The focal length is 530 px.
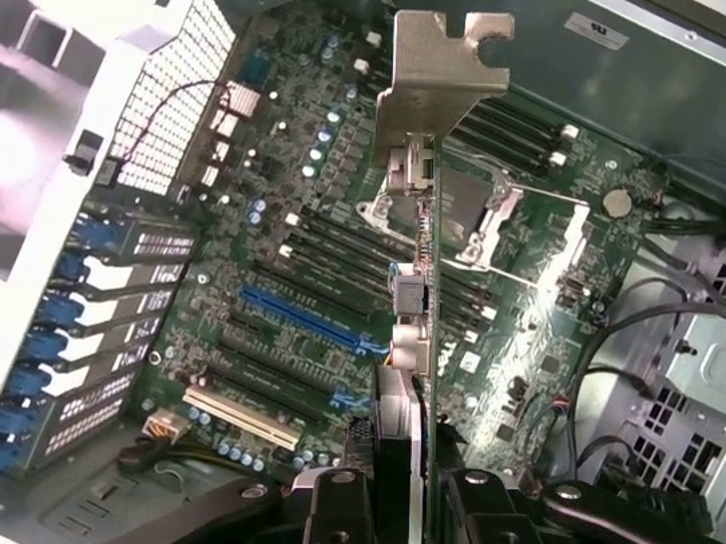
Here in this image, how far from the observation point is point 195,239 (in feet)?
1.206

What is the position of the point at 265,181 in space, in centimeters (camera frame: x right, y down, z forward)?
(-6.9, -6.4, 37.4)

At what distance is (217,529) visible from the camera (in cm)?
8.7

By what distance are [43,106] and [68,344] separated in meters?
0.220

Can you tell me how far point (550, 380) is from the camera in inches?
14.64

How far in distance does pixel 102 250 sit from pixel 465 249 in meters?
0.227

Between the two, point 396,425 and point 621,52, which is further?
point 621,52

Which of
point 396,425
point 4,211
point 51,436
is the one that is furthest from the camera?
point 4,211

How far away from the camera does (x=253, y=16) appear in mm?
338

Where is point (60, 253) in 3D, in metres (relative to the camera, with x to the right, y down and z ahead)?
(-0.130, -0.008, 0.229)

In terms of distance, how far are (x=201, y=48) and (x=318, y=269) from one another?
157 mm

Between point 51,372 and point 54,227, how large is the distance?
0.087m

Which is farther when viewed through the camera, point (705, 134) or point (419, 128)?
point (705, 134)

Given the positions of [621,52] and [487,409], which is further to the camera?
[487,409]

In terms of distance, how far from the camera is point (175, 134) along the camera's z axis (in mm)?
317

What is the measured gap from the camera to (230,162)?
369 millimetres

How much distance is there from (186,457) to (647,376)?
33.9 cm

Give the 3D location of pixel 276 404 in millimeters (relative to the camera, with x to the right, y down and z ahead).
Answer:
(-61, 94, 372)

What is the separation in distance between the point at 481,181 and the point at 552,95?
0.236 feet

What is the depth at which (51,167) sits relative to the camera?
395 mm

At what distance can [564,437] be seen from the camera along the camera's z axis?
14.74 inches

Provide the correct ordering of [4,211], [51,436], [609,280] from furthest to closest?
[4,211], [609,280], [51,436]

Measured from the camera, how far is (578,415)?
38.4cm
